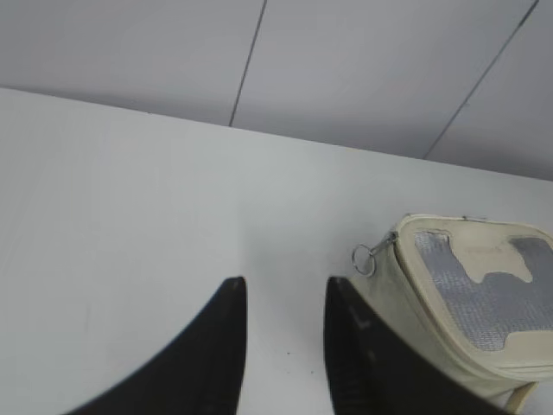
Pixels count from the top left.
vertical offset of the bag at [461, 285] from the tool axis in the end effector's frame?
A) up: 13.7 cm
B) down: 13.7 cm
B

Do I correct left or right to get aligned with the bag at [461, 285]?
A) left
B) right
B

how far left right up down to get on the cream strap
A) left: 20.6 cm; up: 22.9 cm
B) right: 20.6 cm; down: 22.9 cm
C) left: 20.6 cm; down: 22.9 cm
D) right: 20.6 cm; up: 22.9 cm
B

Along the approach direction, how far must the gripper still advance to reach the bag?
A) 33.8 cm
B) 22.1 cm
B

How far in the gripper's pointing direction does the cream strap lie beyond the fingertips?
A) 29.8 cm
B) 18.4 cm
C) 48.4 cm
B

